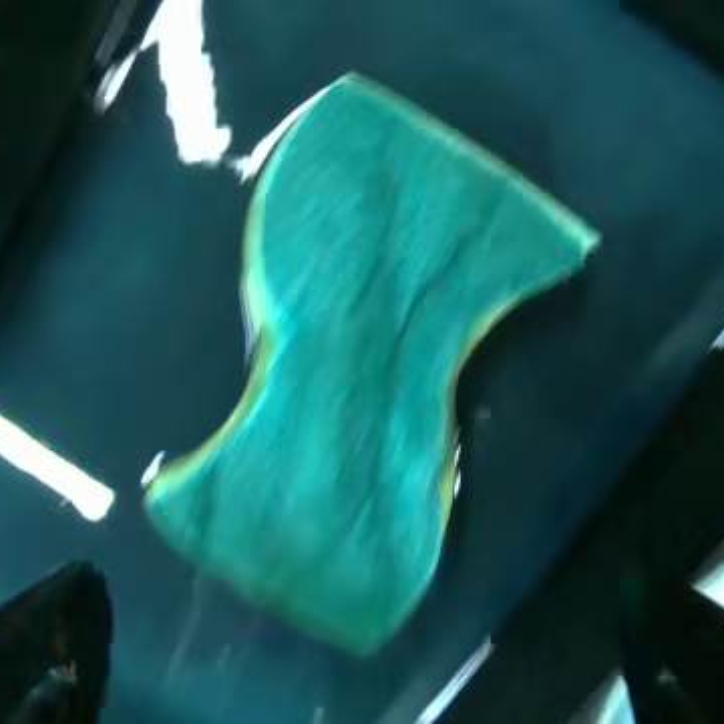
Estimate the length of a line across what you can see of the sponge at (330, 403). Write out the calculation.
Actual span ≈ 11.5 cm
Edges: (238, 591), (462, 135)
Span in pixels = √((462 - 238)² + (591 - 135)²) = 508 px
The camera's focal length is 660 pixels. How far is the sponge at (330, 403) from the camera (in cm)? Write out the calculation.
Distance = focal length · actual span / span in pixels = 660 · 11.5 / 508 = 14.9 cm
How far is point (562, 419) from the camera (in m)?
0.17
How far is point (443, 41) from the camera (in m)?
0.15
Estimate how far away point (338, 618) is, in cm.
15.6
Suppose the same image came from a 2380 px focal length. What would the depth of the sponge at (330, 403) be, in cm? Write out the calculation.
Distance = focal length · actual span / span in pixels = 2380 · 11.5 / 508 = 53.9 cm
